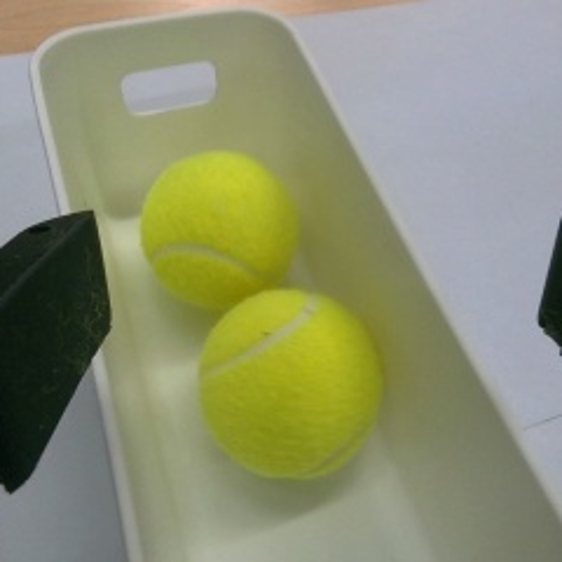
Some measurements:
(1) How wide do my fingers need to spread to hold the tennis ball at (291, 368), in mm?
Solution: roughly 63 millimeters
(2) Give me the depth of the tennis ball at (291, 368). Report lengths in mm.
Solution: roughly 162 millimeters
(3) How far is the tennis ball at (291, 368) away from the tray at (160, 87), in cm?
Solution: roughly 21.4 centimeters
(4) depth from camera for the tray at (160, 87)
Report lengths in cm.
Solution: roughly 30.1 centimeters
